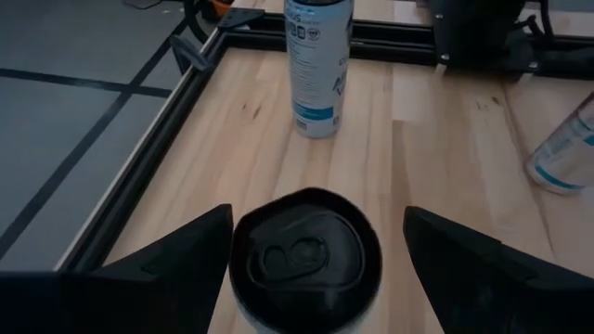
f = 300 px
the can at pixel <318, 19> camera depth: 22.9 centimetres
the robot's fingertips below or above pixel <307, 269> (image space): Above
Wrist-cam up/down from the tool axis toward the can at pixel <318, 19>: Up
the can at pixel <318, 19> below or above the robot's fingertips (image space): Above
